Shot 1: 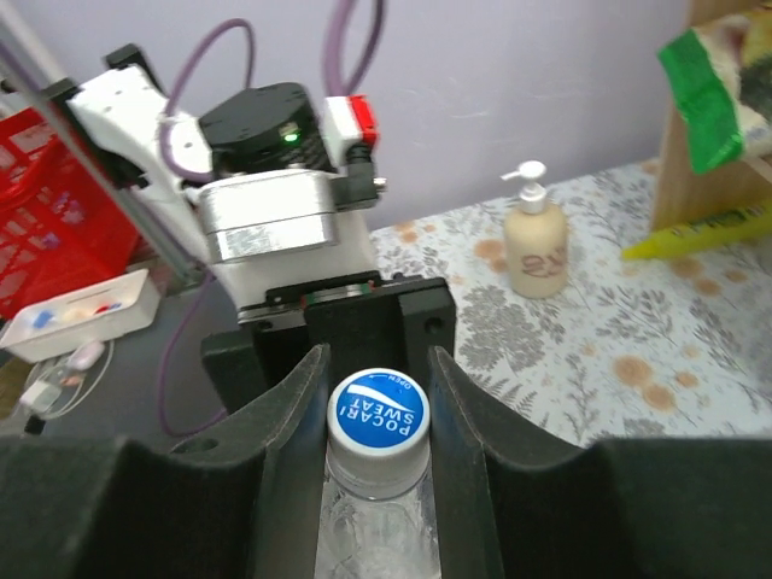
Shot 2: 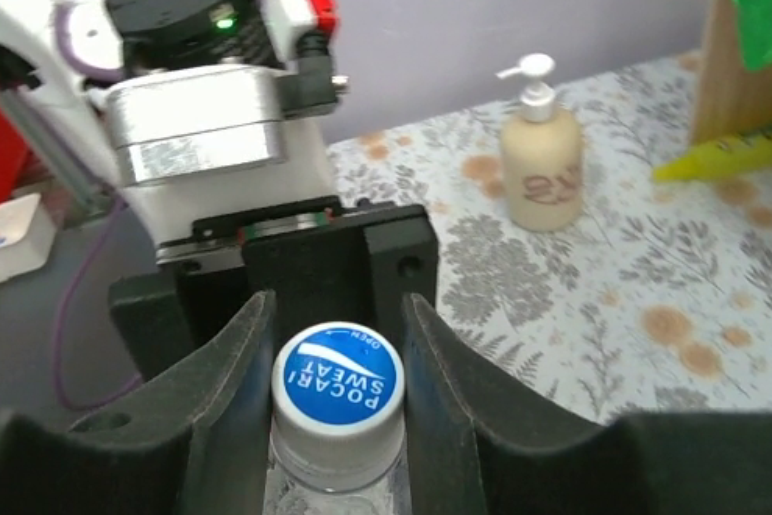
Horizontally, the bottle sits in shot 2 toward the right.
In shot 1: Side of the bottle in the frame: right.
